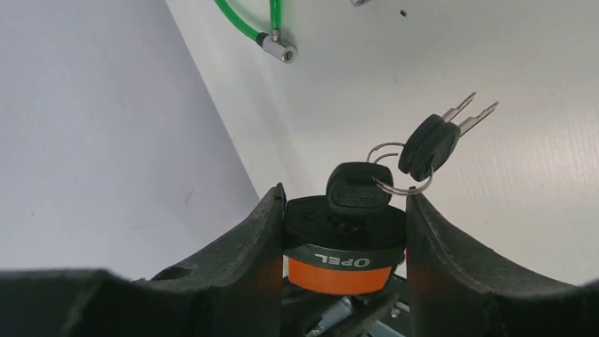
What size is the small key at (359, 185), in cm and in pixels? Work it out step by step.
Real span ≈ 2.0 cm
Edges: (359, 162), (359, 216)
Apparent span = 216 − 162 = 54 px
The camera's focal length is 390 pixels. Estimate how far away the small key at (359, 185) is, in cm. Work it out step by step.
Depth = focal length × real span / apparent span = 390 × 2.0 / 54 = 14.4 cm
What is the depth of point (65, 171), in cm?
67.8
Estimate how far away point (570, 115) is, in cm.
23.7
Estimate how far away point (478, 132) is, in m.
0.30
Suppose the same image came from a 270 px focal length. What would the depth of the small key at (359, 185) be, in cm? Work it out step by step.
Depth = focal length × real span / apparent span = 270 × 2.0 / 54 = 10.0 cm
